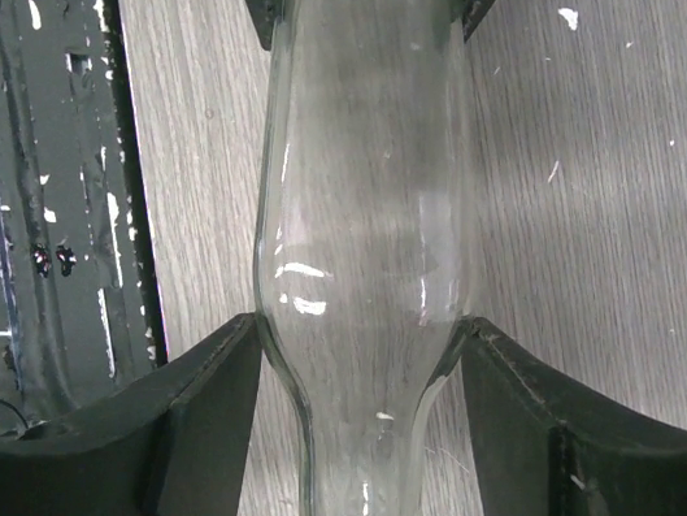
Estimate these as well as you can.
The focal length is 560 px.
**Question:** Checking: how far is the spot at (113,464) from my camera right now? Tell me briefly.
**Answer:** Depth: 2.6 inches.

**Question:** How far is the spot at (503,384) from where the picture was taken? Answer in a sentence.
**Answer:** It's 3.9 inches away.

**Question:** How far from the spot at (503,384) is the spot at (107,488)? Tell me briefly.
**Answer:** roughly 2.6 inches

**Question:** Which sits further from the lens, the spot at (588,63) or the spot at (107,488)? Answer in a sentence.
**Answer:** The spot at (588,63) sits farther back.

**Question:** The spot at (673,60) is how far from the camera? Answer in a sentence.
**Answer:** Its depth is about 9.0 inches.

